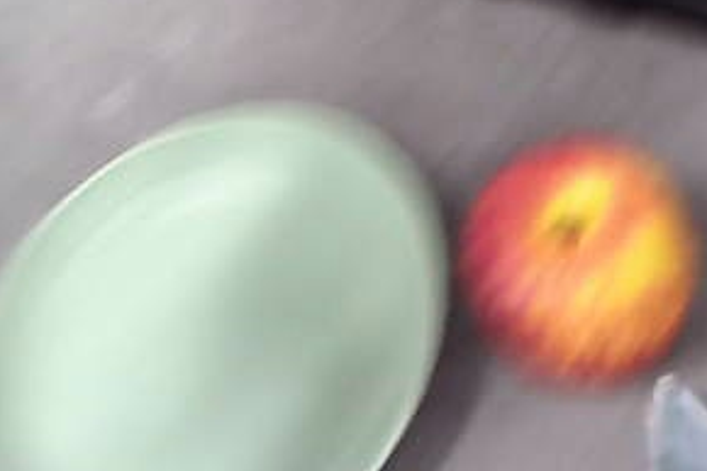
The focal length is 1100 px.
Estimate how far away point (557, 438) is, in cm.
37.3
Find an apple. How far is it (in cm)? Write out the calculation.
Pixel: (581, 235)
Edges: (527, 152), (635, 368)
Size in the image = √((635 − 527)² + (368 − 152)²) = 241 px
True size ≈ 7.7 cm
Distance from the camera = focal length × true size / size in the image = 1100 × 7.7 / 241 = 35.1 cm
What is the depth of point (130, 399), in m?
0.444
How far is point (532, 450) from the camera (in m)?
0.374
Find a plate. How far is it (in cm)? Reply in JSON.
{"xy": [201, 347], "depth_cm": 44.5}
